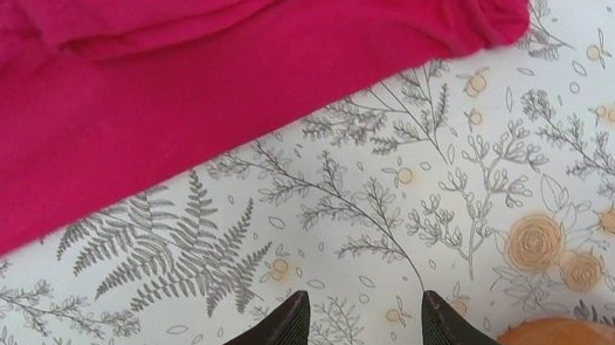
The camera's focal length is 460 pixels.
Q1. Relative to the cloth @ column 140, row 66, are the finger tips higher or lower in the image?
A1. lower

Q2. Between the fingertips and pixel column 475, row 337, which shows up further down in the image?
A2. pixel column 475, row 337

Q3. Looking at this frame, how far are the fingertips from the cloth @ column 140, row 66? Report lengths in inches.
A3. approx 7.6 inches

